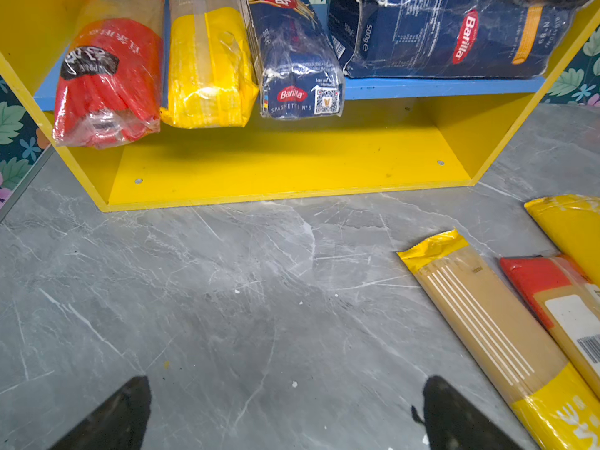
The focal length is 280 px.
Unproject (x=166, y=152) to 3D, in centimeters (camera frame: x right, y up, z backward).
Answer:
(-19.1, 9.6, -39.4)

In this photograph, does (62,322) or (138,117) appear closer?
(138,117)

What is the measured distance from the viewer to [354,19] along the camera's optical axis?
0.817 ft

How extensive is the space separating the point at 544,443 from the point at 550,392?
0.037m

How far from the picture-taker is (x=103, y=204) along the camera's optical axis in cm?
33.3

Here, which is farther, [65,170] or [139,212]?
[65,170]

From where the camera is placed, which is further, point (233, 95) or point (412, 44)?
point (412, 44)

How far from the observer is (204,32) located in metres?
0.236

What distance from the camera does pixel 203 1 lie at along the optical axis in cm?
28.4

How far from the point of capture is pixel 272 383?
251mm

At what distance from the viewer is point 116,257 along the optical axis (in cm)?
31.1

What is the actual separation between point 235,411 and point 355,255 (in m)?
0.196

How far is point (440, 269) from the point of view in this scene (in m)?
0.302

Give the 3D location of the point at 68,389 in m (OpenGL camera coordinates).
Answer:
(-0.205, -0.136, -0.234)

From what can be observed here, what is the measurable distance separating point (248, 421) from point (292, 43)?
289 millimetres

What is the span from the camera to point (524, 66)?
0.913 ft

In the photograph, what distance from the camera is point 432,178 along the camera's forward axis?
0.403 m

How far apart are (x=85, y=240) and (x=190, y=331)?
173 mm

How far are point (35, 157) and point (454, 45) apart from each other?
610 millimetres

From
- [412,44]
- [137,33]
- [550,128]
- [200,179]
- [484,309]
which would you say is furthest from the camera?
[550,128]

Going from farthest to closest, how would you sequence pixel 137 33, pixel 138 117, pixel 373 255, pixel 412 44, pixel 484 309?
pixel 373 255, pixel 484 309, pixel 412 44, pixel 137 33, pixel 138 117

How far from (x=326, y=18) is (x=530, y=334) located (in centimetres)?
36.9

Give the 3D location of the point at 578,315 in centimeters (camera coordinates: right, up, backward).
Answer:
(26.9, -8.2, -27.9)
